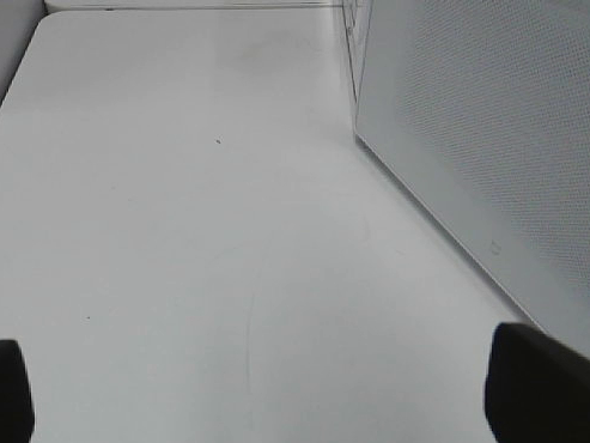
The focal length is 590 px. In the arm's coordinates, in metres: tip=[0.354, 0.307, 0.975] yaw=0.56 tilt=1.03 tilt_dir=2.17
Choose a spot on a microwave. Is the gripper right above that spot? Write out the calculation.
Microwave: at (514, 133)
Spot straight below the gripper: below the picture
Error right in the picture ≈ 0.148 m
Error up in the picture ≈ 0.232 m
Picture right, in the arm's axes = (cos(yaw), sin(yaw)) = (cos(0.56), sin(0.56)) = (0.847, 0.531)
Picture up, in the arm's axes = (-sin(yaw), cos(yaw)) = (-0.531, 0.847)
Move = error right × picture right + error up × picture up = 0.148 × (0.847, 0.531) + 0.232 × (-0.531, 0.847) = (0.002, 0.275) m
Goal = tip + move = (0.354, 0.307) + (0.002, 0.275) = (0.356, 0.582) m
Distance to move = √(0.002² + 0.275²) = 0.275 m
Lined up (within 0.02 m)? 0.275 ≥ 0.02, so no
